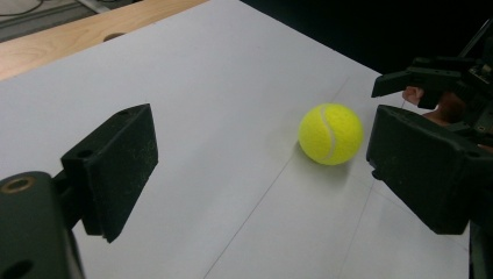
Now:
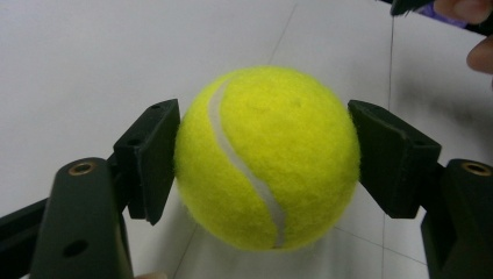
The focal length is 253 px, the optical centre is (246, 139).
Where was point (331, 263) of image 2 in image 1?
[346, 186]
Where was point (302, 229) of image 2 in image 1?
[339, 149]
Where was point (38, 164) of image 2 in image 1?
[235, 120]
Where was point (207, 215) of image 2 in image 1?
[307, 140]
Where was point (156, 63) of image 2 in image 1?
[277, 92]
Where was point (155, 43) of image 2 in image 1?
[276, 84]
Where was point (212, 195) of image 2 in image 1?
[311, 133]
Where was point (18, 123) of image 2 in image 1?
[226, 105]
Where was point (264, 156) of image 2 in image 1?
[331, 122]
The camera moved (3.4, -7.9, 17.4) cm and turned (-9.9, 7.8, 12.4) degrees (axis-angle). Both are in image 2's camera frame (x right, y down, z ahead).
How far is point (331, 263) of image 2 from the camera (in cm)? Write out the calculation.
Same point in image 1: (346, 186)
Lens distortion: small
Corrected for the turn = (346, 186) rotated by (9.9, -7.8, -12.4) degrees = (310, 123)
Disparity in y = 123 - 263 = -140 px
Pixels from centre = 123 - 139 = -16 px
Depth = (focal length * move down - pixels from centre * move ahead) / disparity = (253 * (-7.9) - (-16) * 17.4) / (-140) = (-1998.7 - (-278.4)) / (-140) = -1720.3 / (-140) = 12.3 cm
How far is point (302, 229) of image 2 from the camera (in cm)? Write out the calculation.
Same point in image 1: (339, 149)
Lens distortion: small
Corrected for the turn = (339, 149) rotated by (9.9, -7.8, -12.4) degrees = (298, 90)
Disparity in y = 90 - 229 = -139 px
Pixels from centre = 90 - 139 = -49 px
Depth = (focal length * move down - pixels from centre * move ahead) / disparity = (253 * (-7.9) - (-49) * 17.4) / (-139) = (-1998.7 - (-852.6)) / (-139) = -1146.1 / (-139) = 8.2 cm
